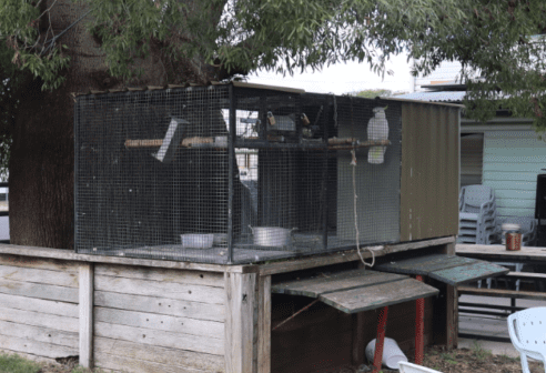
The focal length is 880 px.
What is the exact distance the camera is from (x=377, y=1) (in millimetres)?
6901

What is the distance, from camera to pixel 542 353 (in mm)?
5840

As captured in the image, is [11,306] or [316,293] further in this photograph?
[11,306]

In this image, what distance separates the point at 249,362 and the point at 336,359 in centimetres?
160

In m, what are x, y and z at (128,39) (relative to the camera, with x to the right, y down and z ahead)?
(-1.22, -1.24, 7.37)

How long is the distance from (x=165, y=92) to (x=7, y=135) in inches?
158

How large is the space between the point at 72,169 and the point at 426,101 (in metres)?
3.54

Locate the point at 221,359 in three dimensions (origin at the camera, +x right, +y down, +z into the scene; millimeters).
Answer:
(-391, 1302, 6631)

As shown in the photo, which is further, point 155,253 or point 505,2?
point 505,2

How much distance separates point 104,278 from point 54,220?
191cm

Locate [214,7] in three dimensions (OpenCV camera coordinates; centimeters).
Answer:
(-53, -160, 792)

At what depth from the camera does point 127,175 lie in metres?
7.07

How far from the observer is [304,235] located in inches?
288

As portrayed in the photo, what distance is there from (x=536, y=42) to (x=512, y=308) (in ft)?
9.59

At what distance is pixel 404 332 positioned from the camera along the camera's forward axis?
8840 mm

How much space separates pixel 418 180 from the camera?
8.50m

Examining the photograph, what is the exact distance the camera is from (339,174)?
299 inches

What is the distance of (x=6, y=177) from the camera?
12438mm

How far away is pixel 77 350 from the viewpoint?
7502mm

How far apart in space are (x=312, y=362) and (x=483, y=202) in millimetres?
8359
